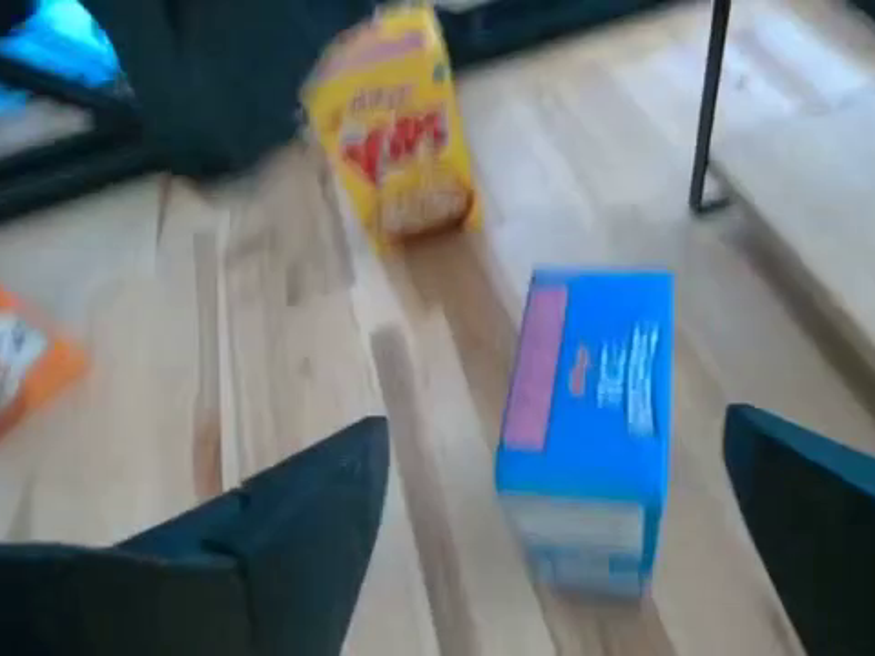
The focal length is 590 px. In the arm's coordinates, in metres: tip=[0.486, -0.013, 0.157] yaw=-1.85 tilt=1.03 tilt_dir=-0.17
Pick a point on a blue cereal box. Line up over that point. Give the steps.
Blue cereal box: pixel (593, 429)
Going straight down, the gripper lands at: (598, 622)
Gap right in the image ~ 0.006 m
Gap up in the image ~ 0.020 m
Image right, in the arm's axes = (cos(yaw), sin(yaw)) = (cos(-1.85), sin(-1.85)) = (-0.276, -0.961)
Image up, in the arm's axes = (-sin(yaw), cos(yaw)) = (0.961, -0.276)
Move = gap right * image right + gap up * image up = 0.006 * (-0.276, -0.961) + 0.020 * (0.961, -0.276) = (0.018, -0.011) m
New position = tip + move = (0.486, -0.013) + (0.018, -0.011) = (0.504, -0.024) m
Length of the move = sqrt(0.018**2 + (-0.011)**2) = 0.021 m
Lined up before the move (within 0.02 m)? 0.021 >= 0.02, so no
